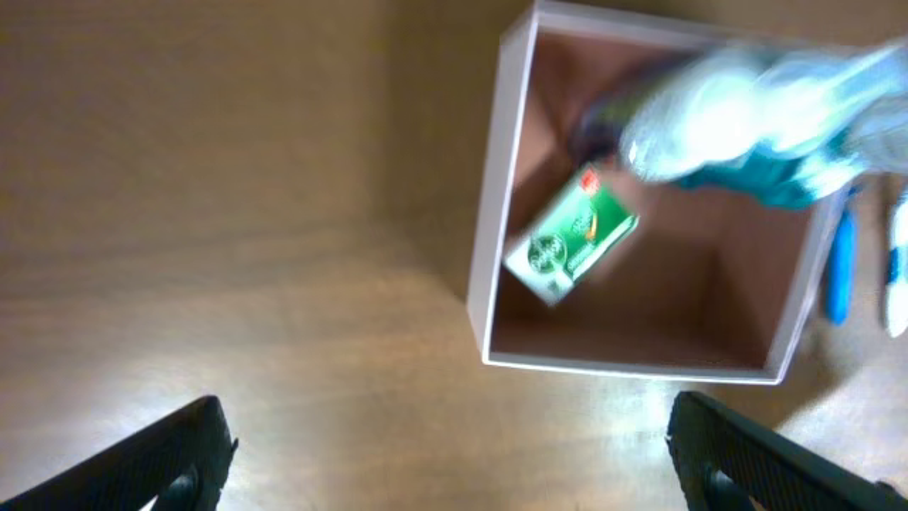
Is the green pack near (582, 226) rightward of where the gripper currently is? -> Yes
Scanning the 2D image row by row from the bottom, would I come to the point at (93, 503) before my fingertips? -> Yes.
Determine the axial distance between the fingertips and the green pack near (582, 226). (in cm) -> 22.4 cm more.
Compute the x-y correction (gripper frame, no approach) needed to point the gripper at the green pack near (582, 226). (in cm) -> The gripper should go 8.6 cm to the right and 4.9 cm down.
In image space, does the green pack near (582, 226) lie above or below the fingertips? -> The green pack near (582, 226) appears above the fingertips in the frame.
